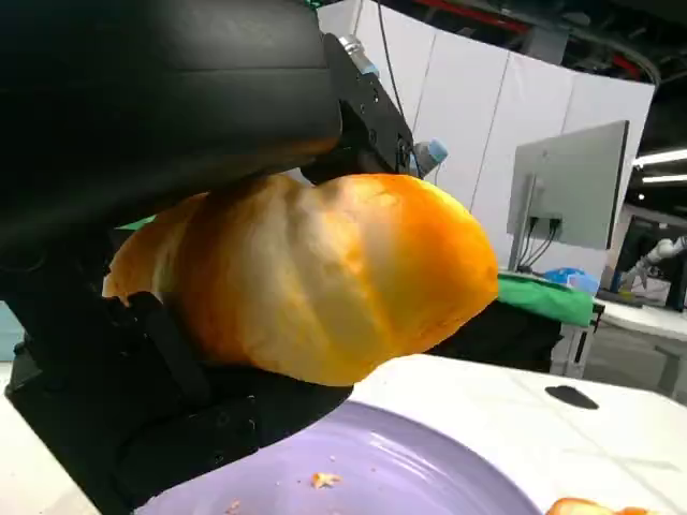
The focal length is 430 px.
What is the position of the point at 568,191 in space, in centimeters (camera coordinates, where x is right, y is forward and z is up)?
(66.6, 127.8, 20.6)

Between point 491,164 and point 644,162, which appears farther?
point 644,162

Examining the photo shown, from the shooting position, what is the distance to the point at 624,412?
47.0cm

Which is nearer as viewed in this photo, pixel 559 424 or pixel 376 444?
pixel 376 444

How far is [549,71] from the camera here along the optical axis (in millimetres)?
2051

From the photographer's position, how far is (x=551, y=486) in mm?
284

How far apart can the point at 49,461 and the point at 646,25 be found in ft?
14.95

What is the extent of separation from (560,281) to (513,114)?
47.30 inches

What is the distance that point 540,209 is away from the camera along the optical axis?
1402 mm

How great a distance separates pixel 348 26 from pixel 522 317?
5.130 feet

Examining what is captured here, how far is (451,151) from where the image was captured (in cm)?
207.5

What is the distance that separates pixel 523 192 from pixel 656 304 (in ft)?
4.17

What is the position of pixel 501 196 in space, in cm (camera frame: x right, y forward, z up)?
(76.7, 212.7, 31.4)

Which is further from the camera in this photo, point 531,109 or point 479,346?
point 531,109

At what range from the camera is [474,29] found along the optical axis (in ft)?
11.28

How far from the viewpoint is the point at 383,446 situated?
0.27 metres

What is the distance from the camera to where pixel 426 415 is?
0.36 meters

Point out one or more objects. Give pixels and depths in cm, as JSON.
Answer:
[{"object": "plate", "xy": [407, 472], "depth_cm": 25.3}]
